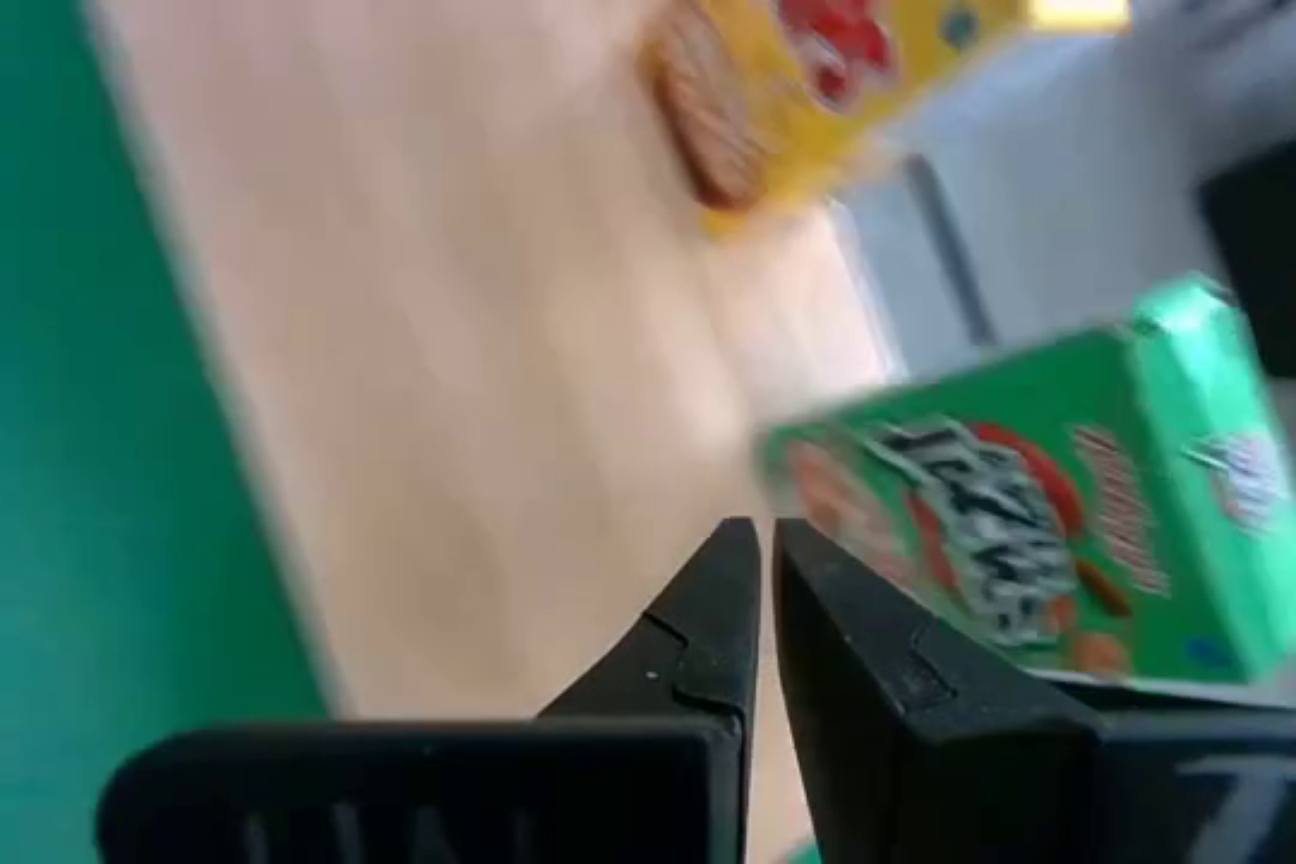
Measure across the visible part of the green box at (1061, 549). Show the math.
Physical span ≈ 7.2 cm
Edge pixels: (994, 366), (1107, 675)
Span in pixels = √((1107 - 994)² + (675 - 366)²) = 329 px
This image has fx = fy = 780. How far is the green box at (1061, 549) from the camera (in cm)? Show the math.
Depth = focal length · physical span / span in pixels = 780 · 7.2 / 329 = 17.1 cm
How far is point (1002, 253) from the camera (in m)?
1.632
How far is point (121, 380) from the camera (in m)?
0.204
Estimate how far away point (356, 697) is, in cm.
18.0
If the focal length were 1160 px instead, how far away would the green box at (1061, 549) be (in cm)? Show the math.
Depth = focal length · physical span / span in pixels = 1160 · 7.2 / 329 = 25.4 cm
